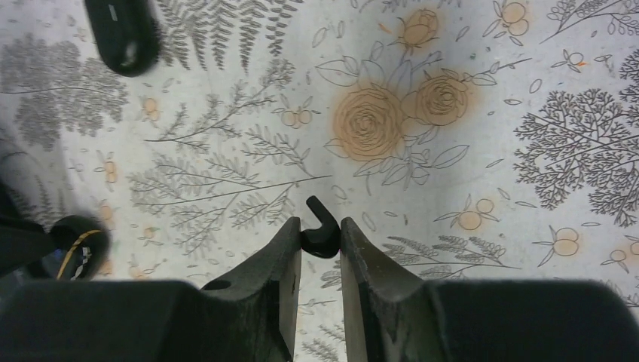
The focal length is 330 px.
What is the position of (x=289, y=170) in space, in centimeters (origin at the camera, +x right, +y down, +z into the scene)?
(-2.1, -0.9, 20.4)

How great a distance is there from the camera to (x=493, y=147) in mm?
170

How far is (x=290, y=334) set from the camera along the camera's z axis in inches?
3.33

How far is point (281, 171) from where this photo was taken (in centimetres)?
20.6

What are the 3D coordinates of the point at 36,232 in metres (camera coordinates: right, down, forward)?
(-0.202, 0.034, 0.228)

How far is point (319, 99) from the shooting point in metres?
0.193

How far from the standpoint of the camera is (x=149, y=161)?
0.234m

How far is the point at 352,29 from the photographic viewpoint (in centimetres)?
18.2

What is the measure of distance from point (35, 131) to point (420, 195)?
0.304 meters

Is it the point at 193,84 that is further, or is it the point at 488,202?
the point at 193,84

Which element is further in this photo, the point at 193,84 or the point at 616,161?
the point at 193,84

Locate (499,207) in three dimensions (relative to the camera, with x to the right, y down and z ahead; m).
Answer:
(0.095, 0.012, 0.173)

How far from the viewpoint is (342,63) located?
186 mm

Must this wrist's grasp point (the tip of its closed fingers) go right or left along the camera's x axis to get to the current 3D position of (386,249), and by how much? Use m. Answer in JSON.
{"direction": "right", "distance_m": 0.039}

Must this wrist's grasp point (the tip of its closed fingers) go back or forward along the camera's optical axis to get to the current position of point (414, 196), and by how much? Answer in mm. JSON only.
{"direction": "forward", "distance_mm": 35}

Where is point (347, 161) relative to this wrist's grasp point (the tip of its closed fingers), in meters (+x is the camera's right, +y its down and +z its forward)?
(0.015, -0.032, 0.044)

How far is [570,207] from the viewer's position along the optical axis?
0.163 m

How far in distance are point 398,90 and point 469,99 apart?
3.7 centimetres

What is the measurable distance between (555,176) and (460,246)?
59 mm

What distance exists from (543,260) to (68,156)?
1.101 ft

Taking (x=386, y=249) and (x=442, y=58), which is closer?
(x=442, y=58)

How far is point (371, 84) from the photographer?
183 millimetres

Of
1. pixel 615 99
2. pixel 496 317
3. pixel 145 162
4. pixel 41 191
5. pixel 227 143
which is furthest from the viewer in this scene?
pixel 41 191

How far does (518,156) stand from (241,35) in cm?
17.4

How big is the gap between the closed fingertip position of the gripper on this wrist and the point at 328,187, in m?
0.052

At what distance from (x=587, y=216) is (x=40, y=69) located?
0.380 meters

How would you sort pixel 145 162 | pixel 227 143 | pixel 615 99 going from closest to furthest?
1. pixel 615 99
2. pixel 227 143
3. pixel 145 162
